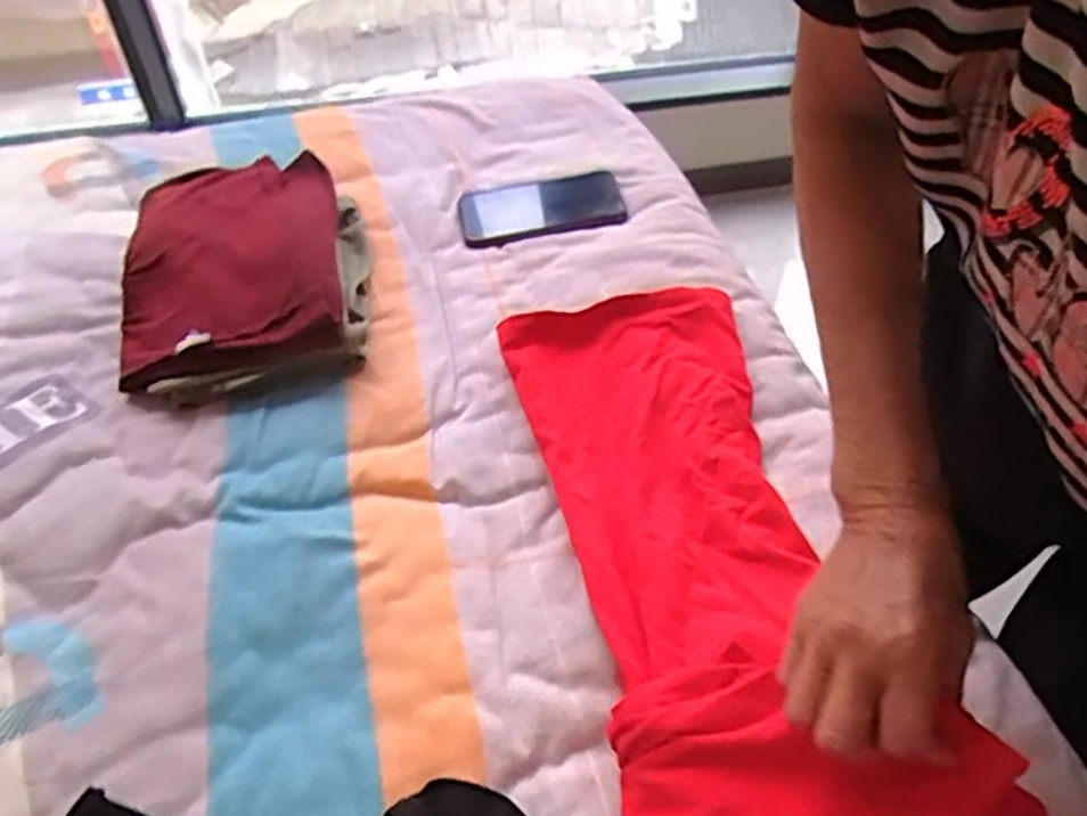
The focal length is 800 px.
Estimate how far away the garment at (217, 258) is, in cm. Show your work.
Edges: (311, 154), (122, 391)
True span parallel to the image plane ≈ 26.9 cm
Apparent span = √((311 − 122)² + (391 − 154)²) = 303 px
Distance from the camera = focal length × true span / apparent span = 800 × 26.9 / 303 = 71.0 cm
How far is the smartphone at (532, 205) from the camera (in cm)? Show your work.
Edges: (459, 223), (622, 194)
True span parallel to the image plane ≈ 16.5 cm
Apparent span = √((622 − 459)² + (223 − 194)²) = 166 px
Distance from the camera = focal length × true span / apparent span = 800 × 16.5 / 166 = 79.5 cm
